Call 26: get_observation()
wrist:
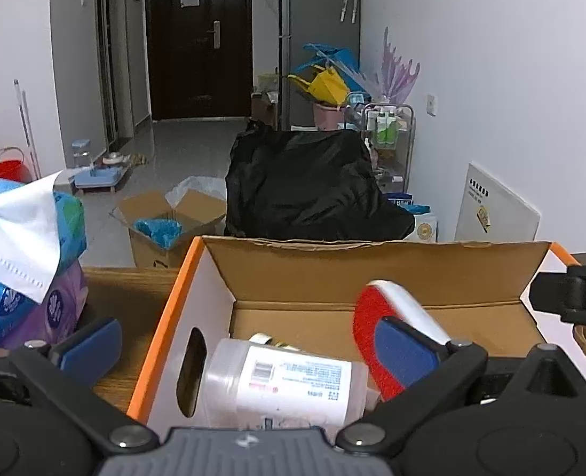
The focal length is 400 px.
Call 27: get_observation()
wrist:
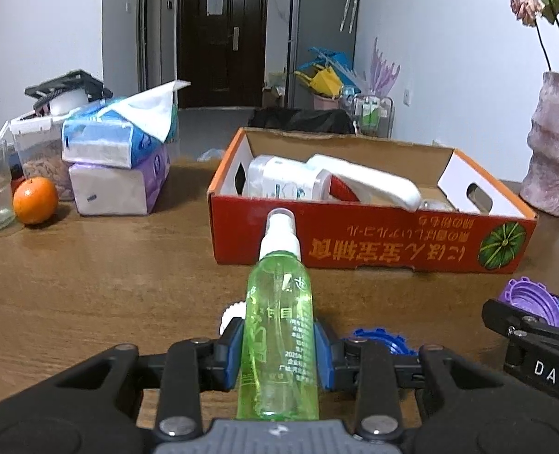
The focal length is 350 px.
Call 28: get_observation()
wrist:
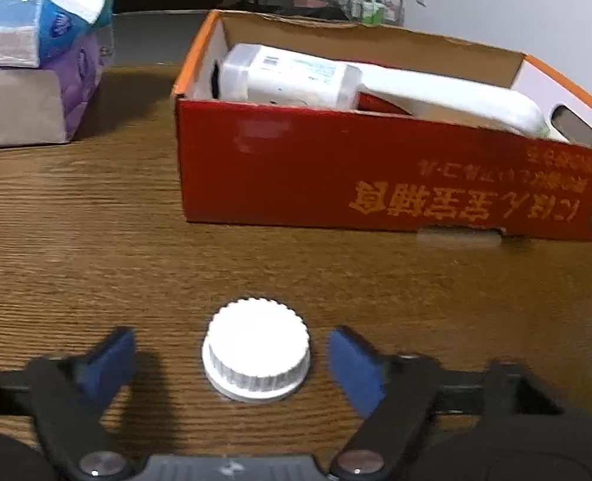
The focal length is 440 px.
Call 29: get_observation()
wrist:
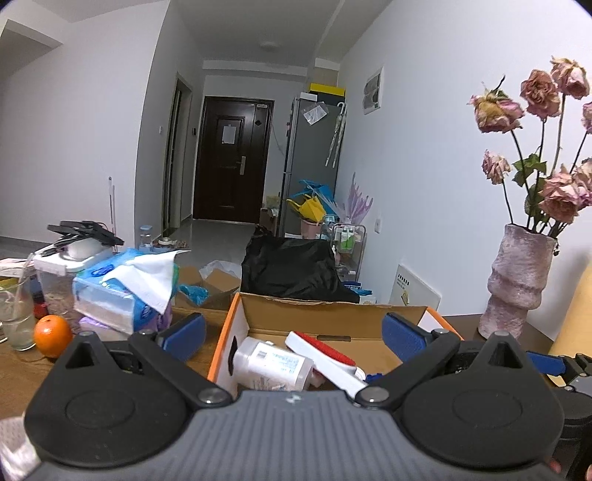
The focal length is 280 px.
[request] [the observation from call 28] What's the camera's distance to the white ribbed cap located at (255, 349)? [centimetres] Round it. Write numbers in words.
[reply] Sixteen centimetres.
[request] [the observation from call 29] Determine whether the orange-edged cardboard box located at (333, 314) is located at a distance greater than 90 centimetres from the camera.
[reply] No.
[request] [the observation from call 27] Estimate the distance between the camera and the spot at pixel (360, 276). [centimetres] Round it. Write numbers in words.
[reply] Thirty-one centimetres.
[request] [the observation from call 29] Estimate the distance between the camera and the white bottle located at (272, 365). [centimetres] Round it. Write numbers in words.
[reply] Twenty-eight centimetres.
